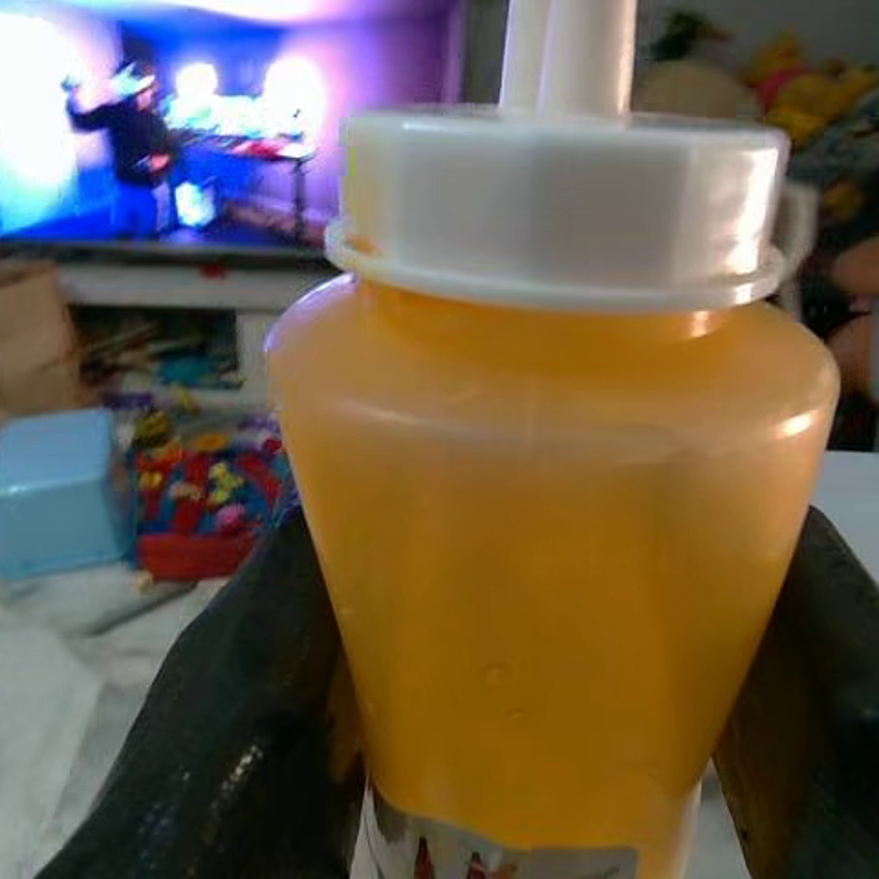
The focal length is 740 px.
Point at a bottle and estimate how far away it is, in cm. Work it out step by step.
Location: (572, 676)
Opposite edges: (300, 496), (836, 391)
Span in the image = sqrt((836 - 300)**2 + (496 - 391)**2) = 546 px
Physical span ~ 4.5 cm
Distance = focal length * physical span / span in the image = 740 * 4.5 / 546 = 6.1 cm
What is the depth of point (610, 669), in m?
0.06
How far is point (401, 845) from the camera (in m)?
0.07
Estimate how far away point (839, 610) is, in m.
0.06
